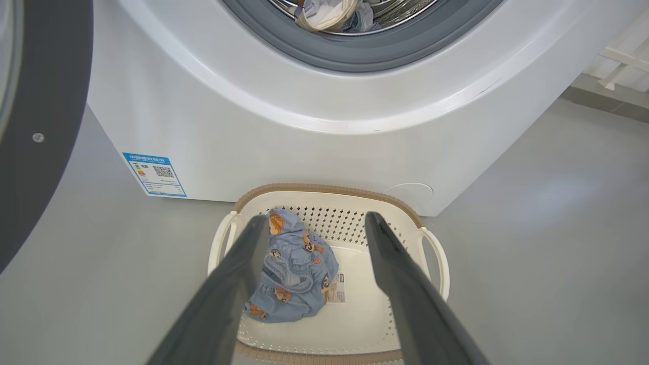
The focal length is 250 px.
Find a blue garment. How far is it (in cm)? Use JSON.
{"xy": [296, 273], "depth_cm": 37.9}
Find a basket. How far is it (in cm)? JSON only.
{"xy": [325, 189], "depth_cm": 38.1}
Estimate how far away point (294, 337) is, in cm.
36.6
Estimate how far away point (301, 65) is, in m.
0.27
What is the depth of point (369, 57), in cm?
26.6
